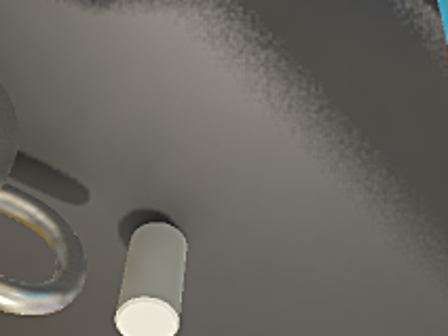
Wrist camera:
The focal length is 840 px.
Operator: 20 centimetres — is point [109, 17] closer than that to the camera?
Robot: Nope
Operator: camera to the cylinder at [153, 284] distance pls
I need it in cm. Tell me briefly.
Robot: The range from the camera to the cylinder at [153, 284] is 29.0 centimetres.
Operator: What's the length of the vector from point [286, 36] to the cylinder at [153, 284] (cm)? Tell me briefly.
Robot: The 3D distance between point [286, 36] and the cylinder at [153, 284] comes to 9.5 centimetres.
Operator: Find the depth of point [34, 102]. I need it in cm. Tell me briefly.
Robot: The range from the camera to point [34, 102] is 29.6 centimetres.
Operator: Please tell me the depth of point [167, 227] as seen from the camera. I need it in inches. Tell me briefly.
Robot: From the lens, point [167, 227] is about 12.6 inches away.
